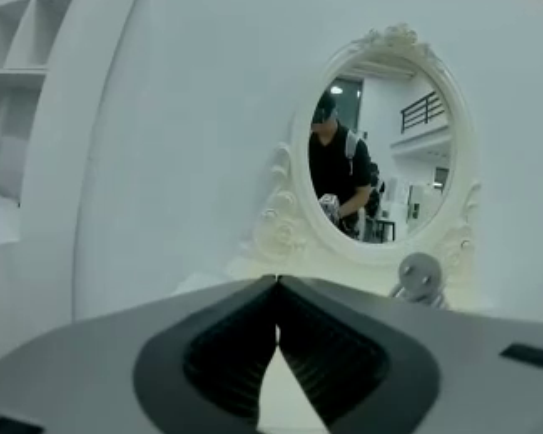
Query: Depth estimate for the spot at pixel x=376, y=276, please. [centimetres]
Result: 68.2 centimetres
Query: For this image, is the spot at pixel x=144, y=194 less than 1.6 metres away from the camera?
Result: yes
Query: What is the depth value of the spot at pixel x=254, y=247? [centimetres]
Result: 70.6 centimetres
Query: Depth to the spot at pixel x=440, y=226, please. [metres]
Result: 0.660 metres
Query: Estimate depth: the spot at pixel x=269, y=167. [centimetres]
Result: 69.6 centimetres
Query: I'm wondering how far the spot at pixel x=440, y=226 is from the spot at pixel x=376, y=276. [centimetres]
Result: 23.3 centimetres
